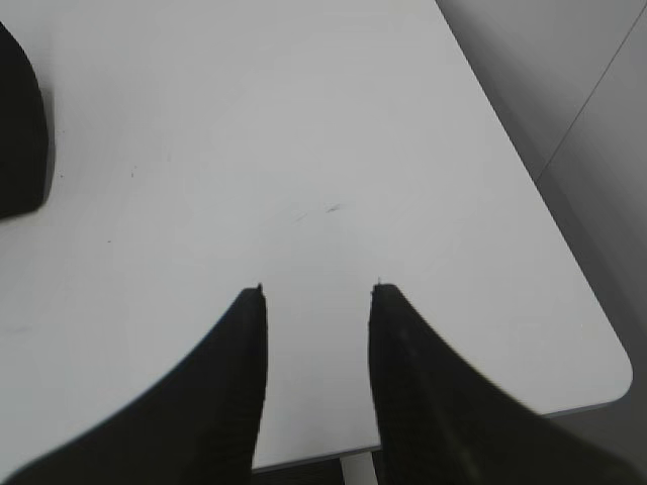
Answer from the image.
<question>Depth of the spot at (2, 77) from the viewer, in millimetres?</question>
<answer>358 millimetres</answer>
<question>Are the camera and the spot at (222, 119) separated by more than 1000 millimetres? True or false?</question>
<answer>false</answer>
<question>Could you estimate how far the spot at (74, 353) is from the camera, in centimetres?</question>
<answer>32 centimetres</answer>
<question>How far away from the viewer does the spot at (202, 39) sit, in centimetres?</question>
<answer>49 centimetres</answer>
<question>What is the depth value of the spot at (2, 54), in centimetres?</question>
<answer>37 centimetres</answer>
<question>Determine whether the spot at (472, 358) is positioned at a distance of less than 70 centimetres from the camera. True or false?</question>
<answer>true</answer>
